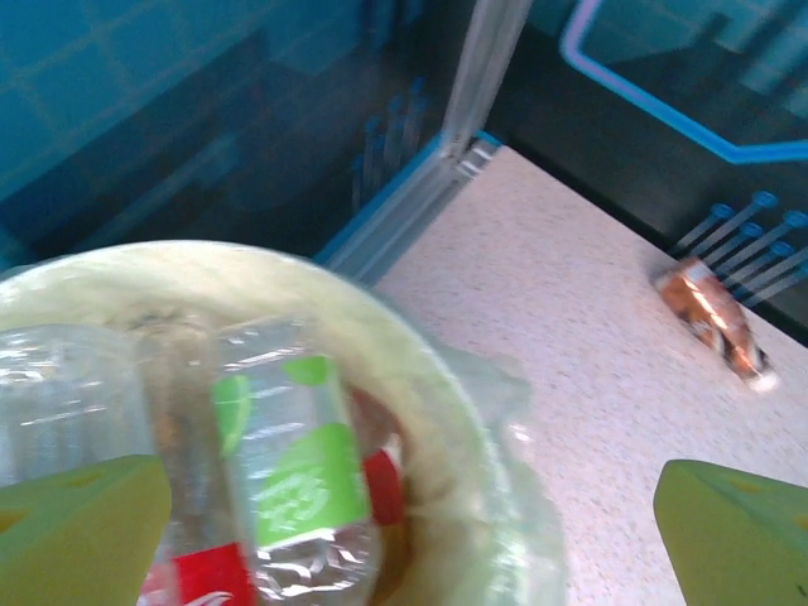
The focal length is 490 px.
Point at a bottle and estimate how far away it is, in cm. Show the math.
Position in the image: (307, 530)
Edge pixels: (231, 478), (357, 452)
Size in pixels = √((357 − 231)² + (478 − 452)²) = 129 px
Real size ≈ 5.5 cm
Distance = focal length × real size / size in pixels = 490 × 5.5 / 129 = 20.9 cm
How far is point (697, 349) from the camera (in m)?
0.568
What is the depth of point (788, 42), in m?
0.407
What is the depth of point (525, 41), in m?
0.545
